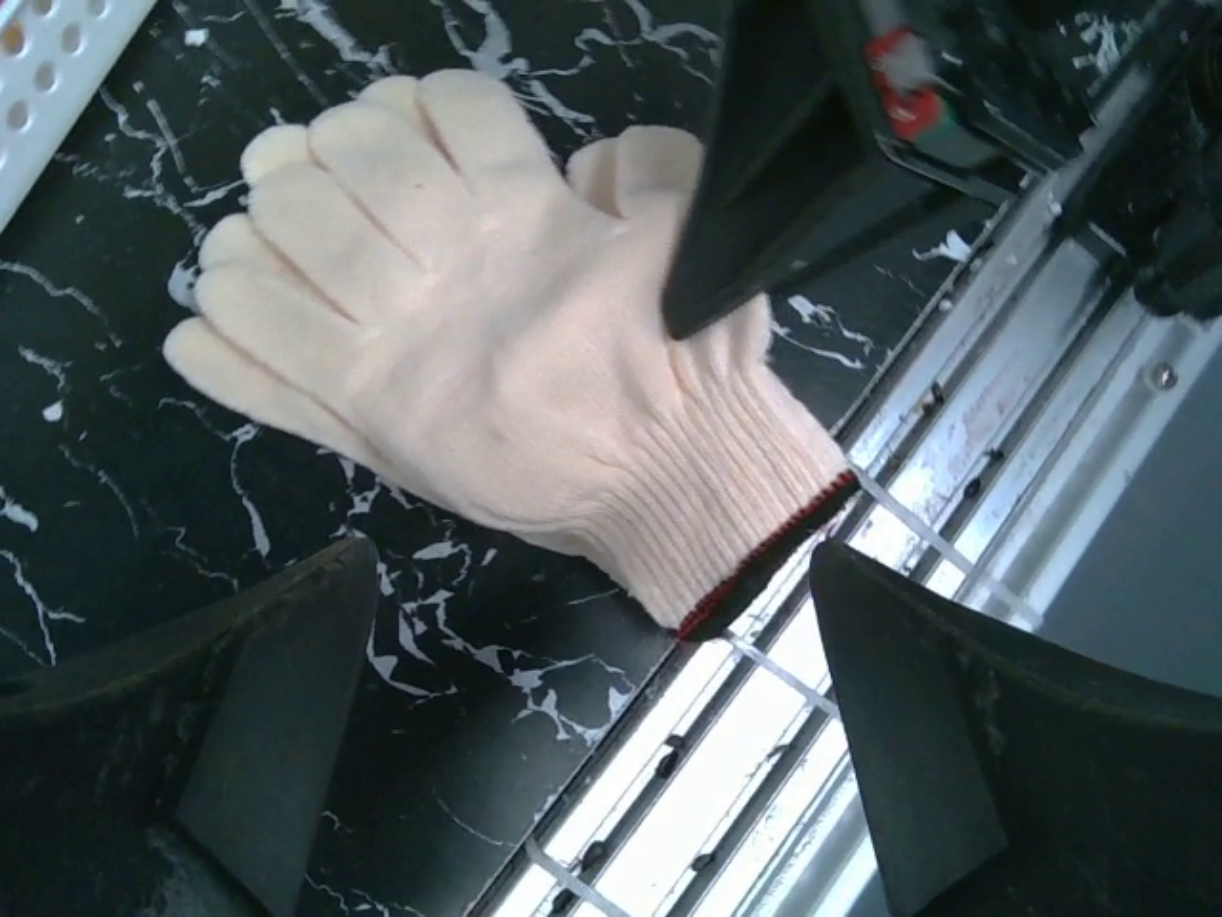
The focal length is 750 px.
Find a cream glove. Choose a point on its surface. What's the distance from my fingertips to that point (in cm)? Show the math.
Where the fingertips would meet: at (592, 559), depth ≈ 14.9 cm
Cream glove: at (430, 306), depth ≈ 23.2 cm
Ahead = object depth - fingertip depth = 23.2 - 14.9 = 8.3 cm
Right of the fingertips ≈ -5.1 cm
Down from the fingertips ≈ -6.8 cm
Total distance = √(ahead² + right² + down²) = √(8.3² + (-5.1)² + (-6.8)²) = 11.9 cm
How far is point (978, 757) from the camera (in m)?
0.084
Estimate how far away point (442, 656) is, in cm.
23.3
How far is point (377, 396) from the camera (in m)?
0.224
